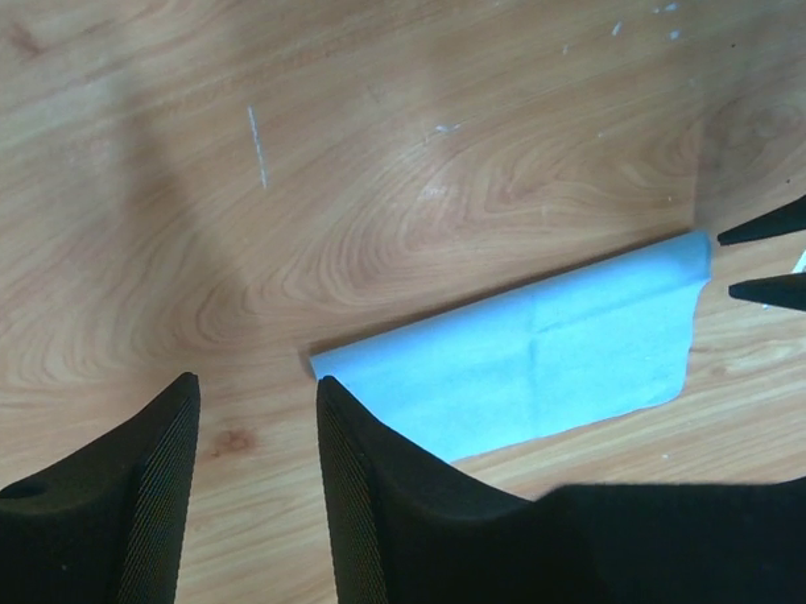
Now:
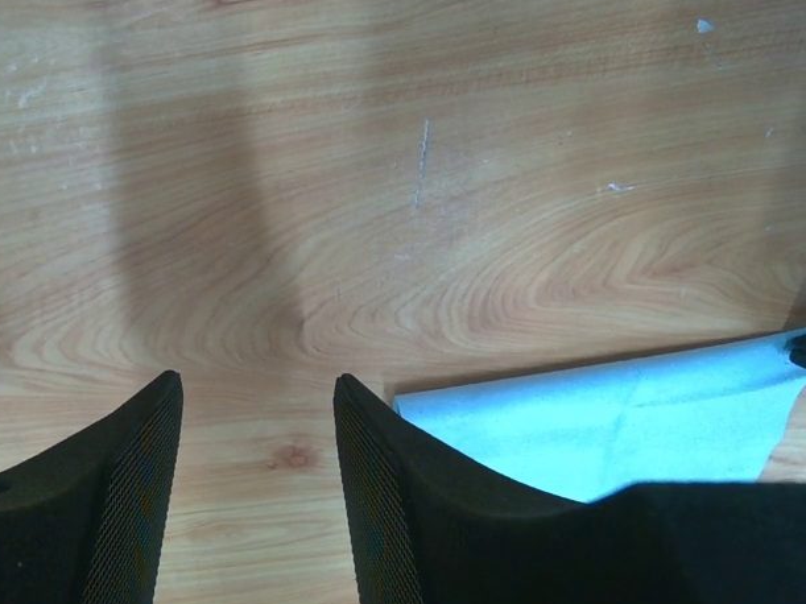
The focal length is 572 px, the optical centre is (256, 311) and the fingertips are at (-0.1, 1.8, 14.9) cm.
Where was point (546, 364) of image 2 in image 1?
[440, 305]
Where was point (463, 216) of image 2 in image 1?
[312, 185]
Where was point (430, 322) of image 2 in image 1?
[316, 288]
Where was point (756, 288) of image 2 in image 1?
[611, 191]
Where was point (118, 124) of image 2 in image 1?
out of view
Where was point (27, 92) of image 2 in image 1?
out of view
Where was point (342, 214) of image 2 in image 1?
[202, 207]
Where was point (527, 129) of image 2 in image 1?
[341, 96]
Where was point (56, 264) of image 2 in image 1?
out of view
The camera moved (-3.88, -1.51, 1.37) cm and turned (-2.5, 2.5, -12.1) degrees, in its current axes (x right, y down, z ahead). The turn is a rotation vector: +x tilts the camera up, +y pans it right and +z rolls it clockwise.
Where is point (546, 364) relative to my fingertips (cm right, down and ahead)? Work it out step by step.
Match in image 1: (440, 305)
Lens distortion: small
With the camera's turn undone = (440, 305) rotated by (2.5, -2.5, 12.1) degrees = (413, 316)
Parallax in x = 413 - 546 = -133 px
Pixels from centre = 413 - 256 = 157 px
Depth = (focal length * move right - pixels from centre * move ahead) / parallax = (572 * (-3.88) - 157 * 1.37) / (-133) = (-2219.36 - 215.09) / (-133) = -2434.45 / (-133) = 18.3 cm
Right of the camera = (x - centre x) * depth / focal length = (546 - 256) * 18.3 / 572 = 9.3 cm
Down from the camera = (y - centre y) * depth / focal length = (364 - 311) * 18.3 / 572 = 1.7 cm
Offset = (right, down, depth) - fingertips = (9.3, 1.7, 18.3) - (-0.1, 1.8, 14.9) = (9.4, -0.1, 3.4) cm
Would the fingertips close on that exact spot? no
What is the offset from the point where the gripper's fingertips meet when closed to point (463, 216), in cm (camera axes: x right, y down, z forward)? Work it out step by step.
Match in image 1: (312, 185)
Lens distortion: small
With the camera's turn undone = (312, 185) rotated by (2.5, -2.5, 12.1) degrees = (315, 171)
Parallax in x = 315 - 463 = -148 px
Pixels from centre = 315 - 256 = 59 px
Depth = (focal length * move right - pixels from centre * move ahead) / parallax = (572 * (-3.88) - 59 * 1.37) / (-148) = (-2219.36 - 80.83) / (-148) = -2300.19 / (-148) = 15.5 cm
Right of the camera = (x - centre x) * depth / focal length = (463 - 256) * 15.5 / 572 = 5.6 cm
Down from the camera = (y - centre y) * depth / focal length = (216 - 311) * 15.5 / 572 = -2.6 cm
Offset = (right, down, depth) - fingertips = (5.6, -2.6, 15.5) - (-0.1, 1.8, 14.9) = (5.7, -4.4, 0.6) cm
Would the fingertips close on that exact spot? no
